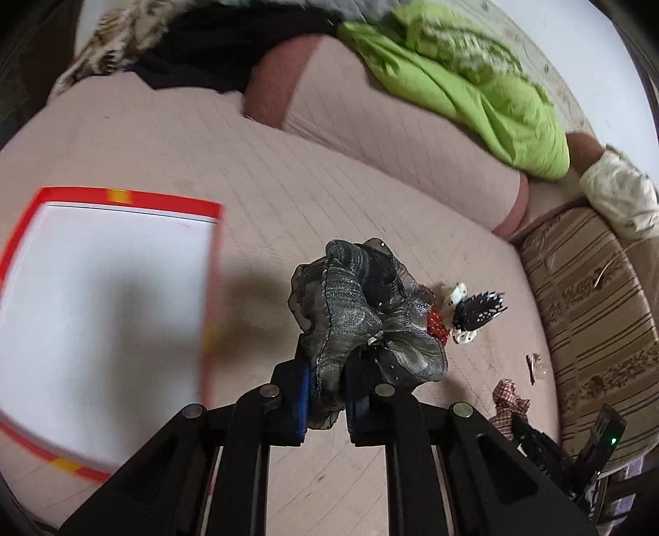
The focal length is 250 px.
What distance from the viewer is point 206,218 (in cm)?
24.1

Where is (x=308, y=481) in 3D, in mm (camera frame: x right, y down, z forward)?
(-16, 175, 162)

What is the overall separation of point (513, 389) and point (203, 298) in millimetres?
333

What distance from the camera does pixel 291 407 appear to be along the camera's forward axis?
0.07m

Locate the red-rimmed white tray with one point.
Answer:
(103,297)

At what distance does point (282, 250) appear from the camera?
279mm

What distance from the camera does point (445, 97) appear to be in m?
0.38

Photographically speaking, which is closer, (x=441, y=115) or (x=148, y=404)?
(x=148, y=404)

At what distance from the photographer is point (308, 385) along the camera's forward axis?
8.4 cm

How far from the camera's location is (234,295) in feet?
0.75

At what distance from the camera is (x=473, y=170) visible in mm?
495

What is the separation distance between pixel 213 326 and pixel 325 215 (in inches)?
8.18

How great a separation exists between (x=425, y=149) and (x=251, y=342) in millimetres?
502

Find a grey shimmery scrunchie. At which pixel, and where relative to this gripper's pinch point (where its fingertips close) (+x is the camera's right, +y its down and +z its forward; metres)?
(363,313), offset (0.016, -0.017, -0.018)

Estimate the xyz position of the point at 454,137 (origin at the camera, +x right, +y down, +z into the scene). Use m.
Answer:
(0.283, -0.307, 0.455)

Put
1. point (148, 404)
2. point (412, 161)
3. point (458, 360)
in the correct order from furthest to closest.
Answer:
point (412, 161) > point (458, 360) > point (148, 404)

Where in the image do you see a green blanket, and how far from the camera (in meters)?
(474, 91), 0.374 meters

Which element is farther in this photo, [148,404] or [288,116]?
[288,116]

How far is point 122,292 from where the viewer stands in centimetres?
16.9

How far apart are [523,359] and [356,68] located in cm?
67.6
